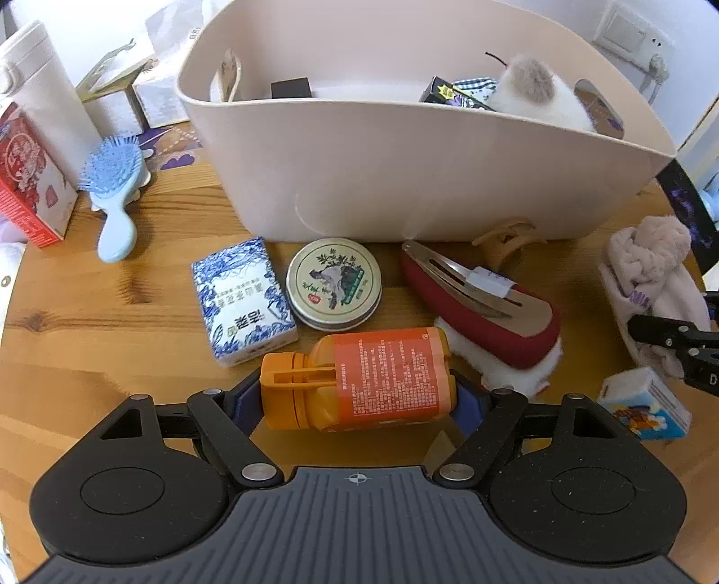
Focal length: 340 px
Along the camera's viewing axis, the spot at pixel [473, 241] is 8 in out.
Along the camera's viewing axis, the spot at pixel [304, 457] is 7 in out.
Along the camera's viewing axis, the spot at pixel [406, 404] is 5 in out.
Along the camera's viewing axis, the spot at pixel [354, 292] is 7 in out.
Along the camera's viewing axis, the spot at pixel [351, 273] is 7 in out.
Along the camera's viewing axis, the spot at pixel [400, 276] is 8 in out.
